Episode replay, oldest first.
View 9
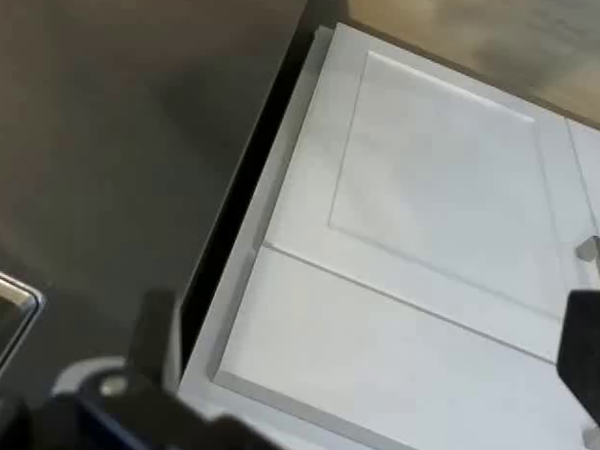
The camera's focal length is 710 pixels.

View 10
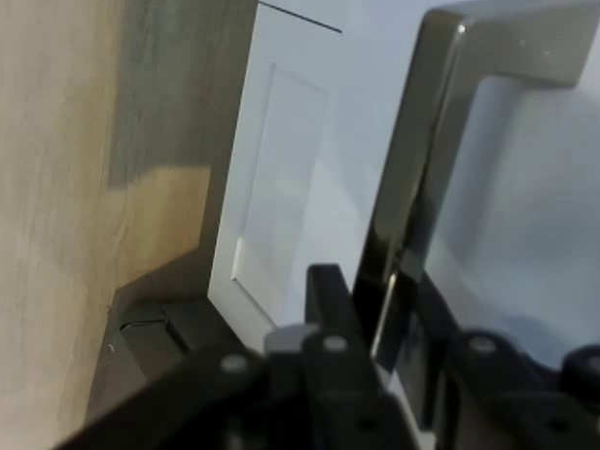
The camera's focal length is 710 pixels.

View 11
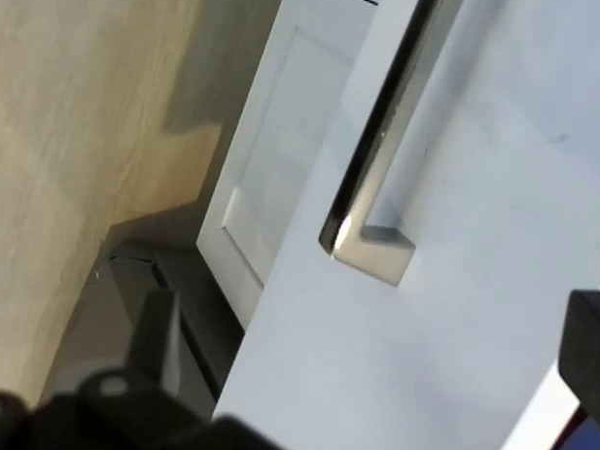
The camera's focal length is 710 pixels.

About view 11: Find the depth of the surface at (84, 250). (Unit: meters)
1.033 m
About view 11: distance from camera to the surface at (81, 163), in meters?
0.968 m
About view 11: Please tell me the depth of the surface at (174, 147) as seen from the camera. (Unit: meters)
1.017 m
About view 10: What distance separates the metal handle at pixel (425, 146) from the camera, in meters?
0.141 m
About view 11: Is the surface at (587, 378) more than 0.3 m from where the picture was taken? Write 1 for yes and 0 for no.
0
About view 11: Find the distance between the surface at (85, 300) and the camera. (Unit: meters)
1.018 m
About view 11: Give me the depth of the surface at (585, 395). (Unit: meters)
0.154 m
